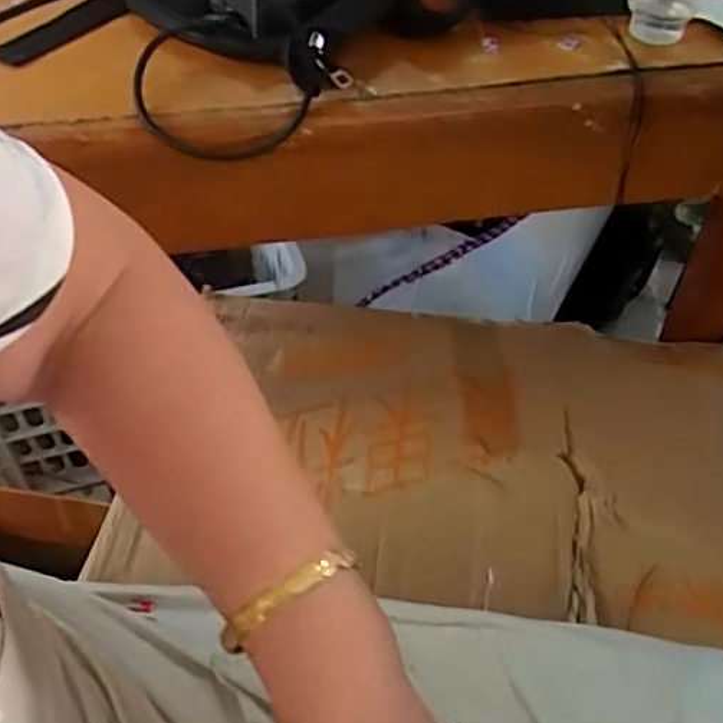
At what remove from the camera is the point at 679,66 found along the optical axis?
20.78 inches

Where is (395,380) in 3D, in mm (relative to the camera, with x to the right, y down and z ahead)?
(29, 15, 678)

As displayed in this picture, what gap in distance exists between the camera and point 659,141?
54.1 cm

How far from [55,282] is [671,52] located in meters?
0.444

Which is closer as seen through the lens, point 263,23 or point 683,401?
point 263,23

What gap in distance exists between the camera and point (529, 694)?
423 mm

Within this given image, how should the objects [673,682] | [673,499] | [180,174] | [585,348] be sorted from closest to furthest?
[673,682] < [180,174] < [673,499] < [585,348]

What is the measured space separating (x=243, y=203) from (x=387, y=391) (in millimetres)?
220

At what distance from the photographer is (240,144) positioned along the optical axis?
0.489 meters

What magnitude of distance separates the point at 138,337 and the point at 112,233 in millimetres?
47

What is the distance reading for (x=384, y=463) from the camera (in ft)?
2.111

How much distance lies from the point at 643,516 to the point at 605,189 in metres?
0.245

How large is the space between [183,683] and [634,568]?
343 mm

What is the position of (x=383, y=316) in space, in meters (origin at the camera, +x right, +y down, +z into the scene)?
(0.020, -0.042, 0.759)

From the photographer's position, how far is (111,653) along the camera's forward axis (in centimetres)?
40.1

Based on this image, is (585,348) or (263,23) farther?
(585,348)

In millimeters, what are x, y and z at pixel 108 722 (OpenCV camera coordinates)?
(-112, 160, 367)

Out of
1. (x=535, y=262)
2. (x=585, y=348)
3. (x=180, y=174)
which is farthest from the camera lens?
(x=535, y=262)

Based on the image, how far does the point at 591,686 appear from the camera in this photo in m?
0.425

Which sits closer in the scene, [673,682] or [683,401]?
[673,682]

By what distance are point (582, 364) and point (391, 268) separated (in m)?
0.536

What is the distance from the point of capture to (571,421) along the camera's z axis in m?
0.657

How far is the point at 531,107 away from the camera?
0.512 metres
